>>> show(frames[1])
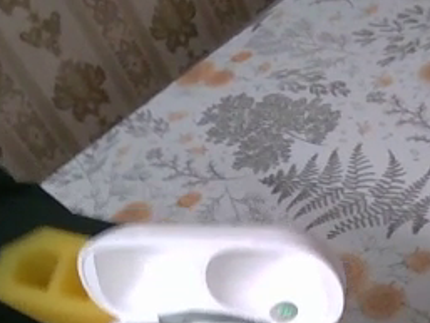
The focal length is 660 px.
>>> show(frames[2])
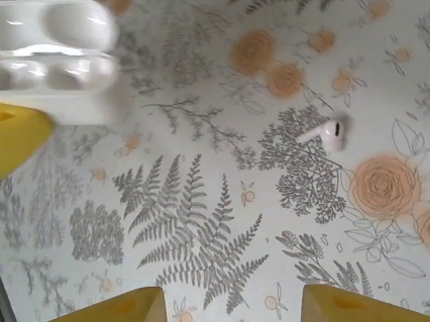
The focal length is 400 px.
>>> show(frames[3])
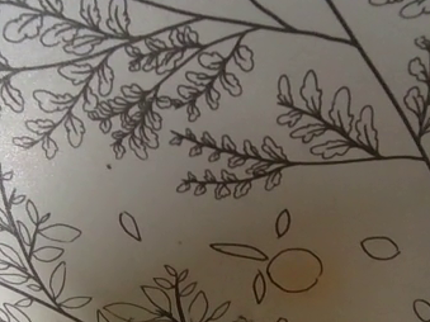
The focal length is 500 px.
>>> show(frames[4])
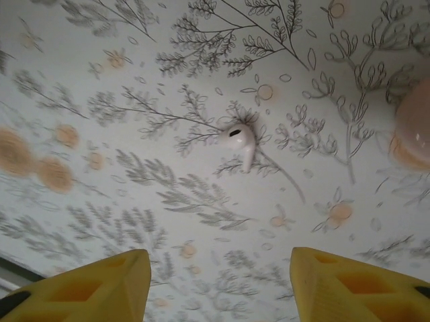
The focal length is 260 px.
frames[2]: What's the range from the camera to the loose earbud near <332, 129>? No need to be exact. 253 mm
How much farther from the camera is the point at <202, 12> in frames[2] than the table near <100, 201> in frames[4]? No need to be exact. 145 mm
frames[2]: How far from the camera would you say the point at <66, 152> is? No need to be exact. 393 mm
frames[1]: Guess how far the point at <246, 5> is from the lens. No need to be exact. 889 mm
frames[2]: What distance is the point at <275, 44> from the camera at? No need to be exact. 306 mm
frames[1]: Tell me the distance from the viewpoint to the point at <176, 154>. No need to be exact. 636 mm
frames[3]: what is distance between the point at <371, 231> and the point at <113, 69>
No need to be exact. 46 mm
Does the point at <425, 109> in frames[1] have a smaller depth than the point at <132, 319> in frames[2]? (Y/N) N
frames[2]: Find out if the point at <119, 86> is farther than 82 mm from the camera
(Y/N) Y
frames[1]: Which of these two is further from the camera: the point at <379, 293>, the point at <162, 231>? The point at <379, 293>
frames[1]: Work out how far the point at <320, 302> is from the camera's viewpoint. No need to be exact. 125 mm
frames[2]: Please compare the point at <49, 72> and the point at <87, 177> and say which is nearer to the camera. The point at <49, 72>
